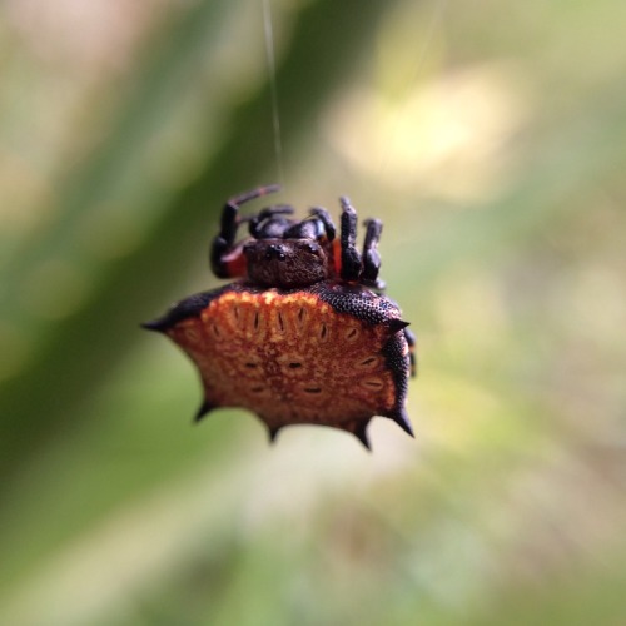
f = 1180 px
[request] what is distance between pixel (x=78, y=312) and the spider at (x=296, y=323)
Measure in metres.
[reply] approx 0.023m
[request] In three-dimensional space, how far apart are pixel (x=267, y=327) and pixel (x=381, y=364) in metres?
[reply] Close to 0.004m.
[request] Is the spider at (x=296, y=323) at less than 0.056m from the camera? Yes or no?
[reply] yes
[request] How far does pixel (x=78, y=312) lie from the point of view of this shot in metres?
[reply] I'd say 0.060m.
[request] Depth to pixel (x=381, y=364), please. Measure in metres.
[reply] I'd estimate 0.041m.
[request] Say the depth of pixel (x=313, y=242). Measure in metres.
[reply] Approximately 0.043m.
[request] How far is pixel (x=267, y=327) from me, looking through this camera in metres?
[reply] The depth is 0.041m.
